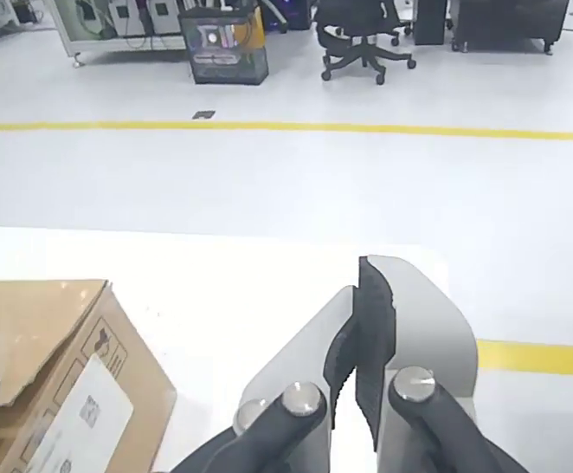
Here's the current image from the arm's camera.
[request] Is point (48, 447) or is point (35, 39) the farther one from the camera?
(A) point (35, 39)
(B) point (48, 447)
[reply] A
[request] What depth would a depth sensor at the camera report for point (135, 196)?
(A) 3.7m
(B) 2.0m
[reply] B
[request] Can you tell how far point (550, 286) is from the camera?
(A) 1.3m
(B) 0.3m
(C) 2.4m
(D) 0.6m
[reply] A
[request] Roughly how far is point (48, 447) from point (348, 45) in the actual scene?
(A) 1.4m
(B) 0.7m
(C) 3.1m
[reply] C
